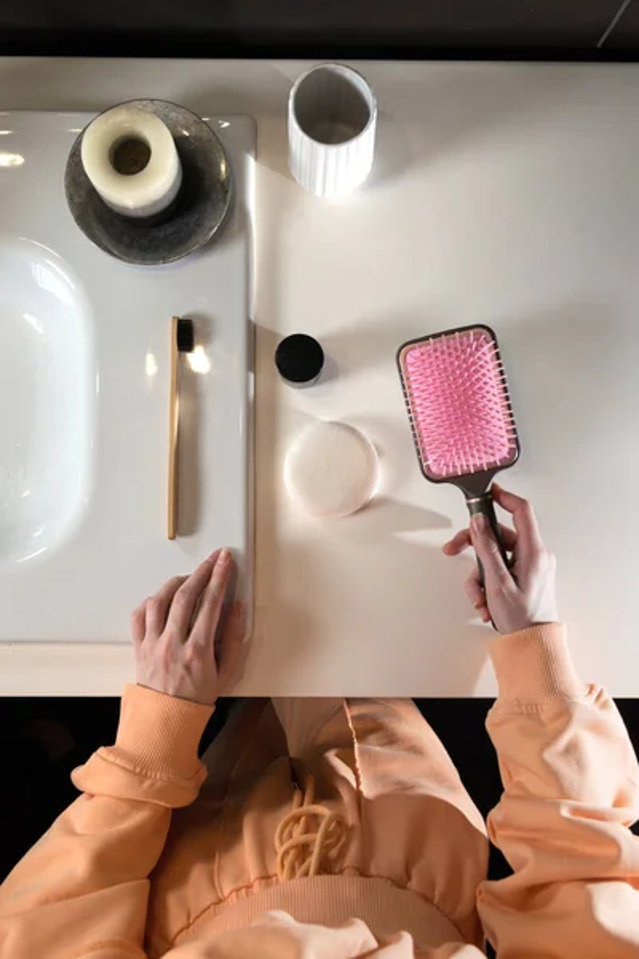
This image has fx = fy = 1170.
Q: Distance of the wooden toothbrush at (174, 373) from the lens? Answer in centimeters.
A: About 96.7cm from the camera.
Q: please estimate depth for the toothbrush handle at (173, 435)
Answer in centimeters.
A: Depth: 96.6cm.
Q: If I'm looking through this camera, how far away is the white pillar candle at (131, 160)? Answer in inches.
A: Roughly 36.6in from the viewpoint.
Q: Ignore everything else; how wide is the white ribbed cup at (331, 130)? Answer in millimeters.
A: I'd put it at 69mm.
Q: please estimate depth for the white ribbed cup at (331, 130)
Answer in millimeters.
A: Its depth is about 966mm.
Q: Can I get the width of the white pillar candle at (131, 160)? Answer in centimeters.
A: Maybe 7.2cm.
